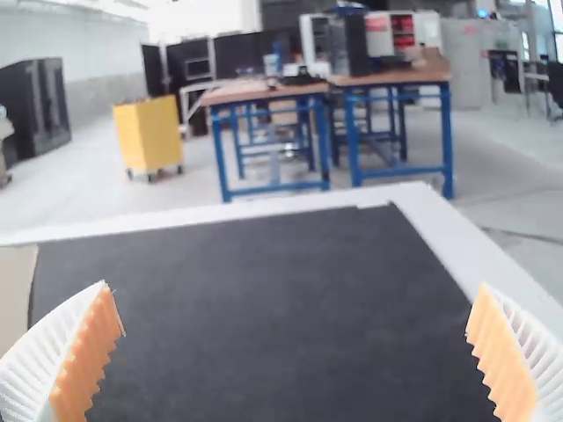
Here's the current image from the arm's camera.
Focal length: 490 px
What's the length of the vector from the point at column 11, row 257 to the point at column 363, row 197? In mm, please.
768
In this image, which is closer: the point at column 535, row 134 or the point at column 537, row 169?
point at column 537, row 169
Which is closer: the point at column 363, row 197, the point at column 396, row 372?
point at column 396, row 372
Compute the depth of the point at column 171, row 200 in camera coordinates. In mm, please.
3743
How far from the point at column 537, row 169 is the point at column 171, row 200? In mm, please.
3013
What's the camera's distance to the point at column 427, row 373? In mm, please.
450
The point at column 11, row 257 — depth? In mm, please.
407
